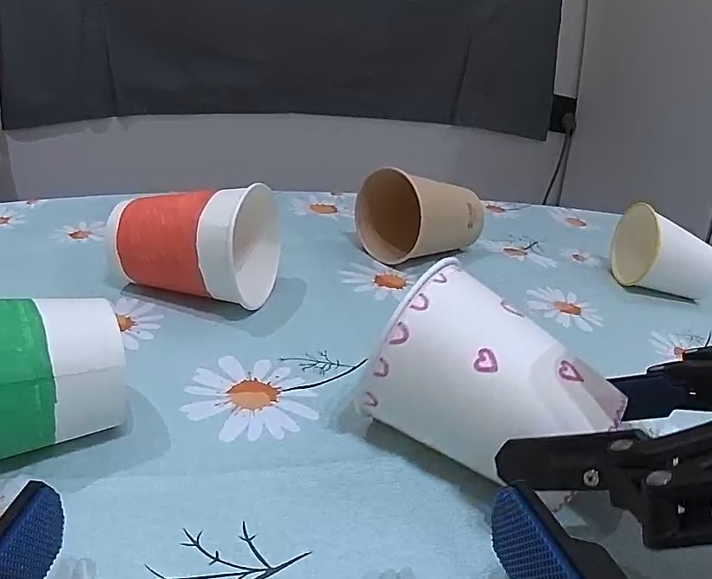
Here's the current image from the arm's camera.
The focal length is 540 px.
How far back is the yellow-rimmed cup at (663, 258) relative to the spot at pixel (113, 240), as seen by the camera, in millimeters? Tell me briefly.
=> I'd say 104 mm.
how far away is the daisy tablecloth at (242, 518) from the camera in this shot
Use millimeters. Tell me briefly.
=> I'd estimate 171 mm.
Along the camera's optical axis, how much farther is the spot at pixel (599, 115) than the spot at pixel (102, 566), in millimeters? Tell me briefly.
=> The spot at pixel (599, 115) sits 933 mm further back.
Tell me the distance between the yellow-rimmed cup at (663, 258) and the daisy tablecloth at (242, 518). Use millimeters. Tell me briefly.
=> Best guess: 384 mm.
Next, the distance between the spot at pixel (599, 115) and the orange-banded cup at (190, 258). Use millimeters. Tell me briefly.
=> roughly 1095 mm
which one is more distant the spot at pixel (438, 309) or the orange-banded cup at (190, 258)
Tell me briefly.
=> The orange-banded cup at (190, 258) sits farther back.
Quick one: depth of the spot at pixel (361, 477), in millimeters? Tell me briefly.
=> That's 199 mm.
